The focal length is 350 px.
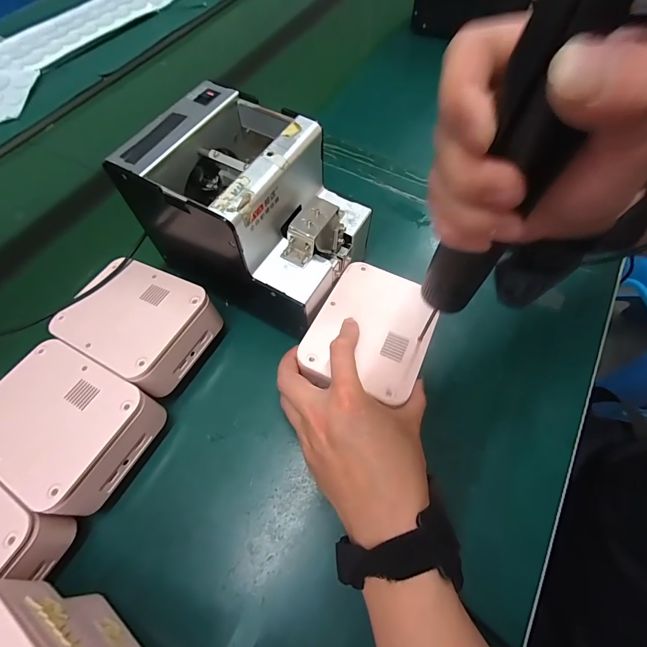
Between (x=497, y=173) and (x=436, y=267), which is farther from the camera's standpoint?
(x=436, y=267)

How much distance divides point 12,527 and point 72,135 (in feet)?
1.930

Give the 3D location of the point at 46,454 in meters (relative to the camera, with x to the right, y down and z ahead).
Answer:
(-0.201, 0.095, 0.253)

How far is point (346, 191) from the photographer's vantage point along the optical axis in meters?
0.452

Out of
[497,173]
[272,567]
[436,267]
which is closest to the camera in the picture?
[497,173]

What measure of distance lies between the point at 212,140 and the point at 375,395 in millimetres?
259

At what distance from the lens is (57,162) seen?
513 millimetres

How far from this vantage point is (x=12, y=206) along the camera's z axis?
473mm

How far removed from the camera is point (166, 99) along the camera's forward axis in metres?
0.698

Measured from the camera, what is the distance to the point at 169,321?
299mm

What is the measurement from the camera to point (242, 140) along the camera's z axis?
1.096 ft

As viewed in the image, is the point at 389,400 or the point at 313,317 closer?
the point at 389,400

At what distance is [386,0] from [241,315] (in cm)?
85.1

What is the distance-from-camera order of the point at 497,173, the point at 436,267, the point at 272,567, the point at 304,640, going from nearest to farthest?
the point at 497,173 < the point at 436,267 < the point at 304,640 < the point at 272,567

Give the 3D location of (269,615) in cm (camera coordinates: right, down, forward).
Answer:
(-4.0, 21.4, 25.6)

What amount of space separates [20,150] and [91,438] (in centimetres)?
48.8

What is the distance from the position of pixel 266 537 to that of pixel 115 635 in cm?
11.0

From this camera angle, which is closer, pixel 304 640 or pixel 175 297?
pixel 304 640

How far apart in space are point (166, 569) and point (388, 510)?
19.3cm

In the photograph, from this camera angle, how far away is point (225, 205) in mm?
245

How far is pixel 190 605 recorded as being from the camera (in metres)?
0.264

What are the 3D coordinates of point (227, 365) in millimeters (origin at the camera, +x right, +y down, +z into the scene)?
(-96, 42, 351)

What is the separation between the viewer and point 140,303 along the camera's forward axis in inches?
12.45
